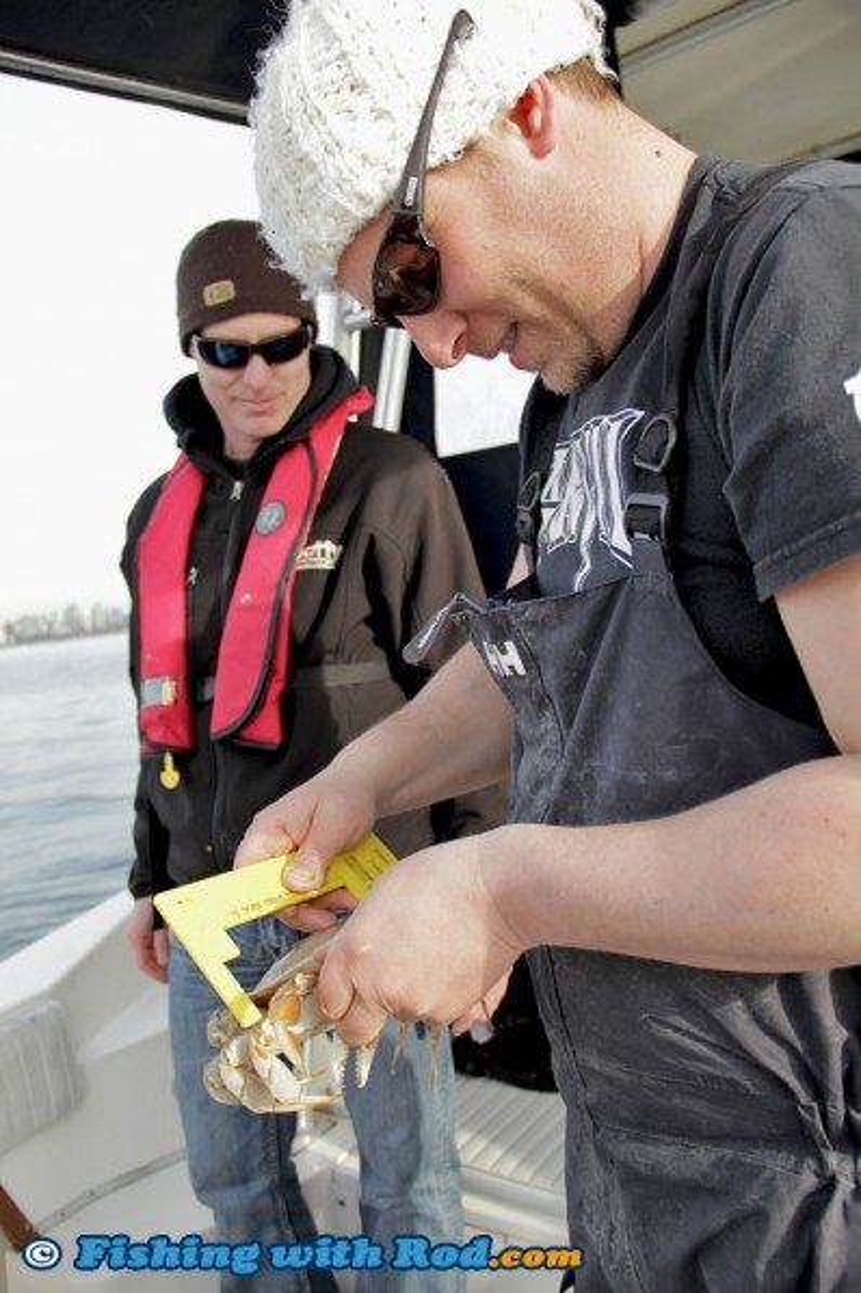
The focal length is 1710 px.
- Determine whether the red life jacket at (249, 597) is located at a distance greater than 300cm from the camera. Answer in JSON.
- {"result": false}
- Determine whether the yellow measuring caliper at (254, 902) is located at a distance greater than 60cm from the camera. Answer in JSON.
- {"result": true}
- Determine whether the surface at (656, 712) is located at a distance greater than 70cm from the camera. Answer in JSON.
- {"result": true}
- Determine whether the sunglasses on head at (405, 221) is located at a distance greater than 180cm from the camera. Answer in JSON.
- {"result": false}
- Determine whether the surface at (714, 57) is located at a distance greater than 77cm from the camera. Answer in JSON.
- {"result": true}
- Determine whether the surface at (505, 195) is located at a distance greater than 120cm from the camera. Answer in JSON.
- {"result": false}
